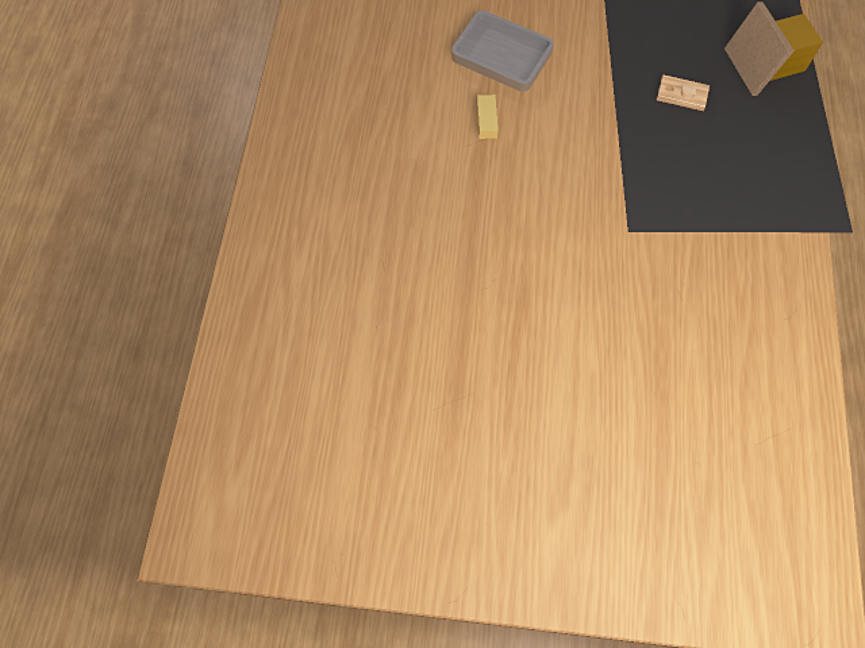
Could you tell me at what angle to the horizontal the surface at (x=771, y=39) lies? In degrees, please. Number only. 75
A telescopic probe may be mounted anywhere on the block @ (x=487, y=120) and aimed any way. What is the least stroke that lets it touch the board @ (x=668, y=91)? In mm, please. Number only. 217
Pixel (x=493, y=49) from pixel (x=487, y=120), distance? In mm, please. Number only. 130
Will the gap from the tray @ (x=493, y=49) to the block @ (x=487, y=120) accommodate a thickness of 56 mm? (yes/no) No.
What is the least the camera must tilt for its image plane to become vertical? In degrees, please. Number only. 67
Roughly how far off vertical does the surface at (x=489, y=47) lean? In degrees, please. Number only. 90
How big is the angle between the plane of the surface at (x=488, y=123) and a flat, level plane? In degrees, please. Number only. 1
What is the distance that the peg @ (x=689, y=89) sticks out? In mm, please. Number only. 7
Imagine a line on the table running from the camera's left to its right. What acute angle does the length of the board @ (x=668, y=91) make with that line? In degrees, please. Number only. 17
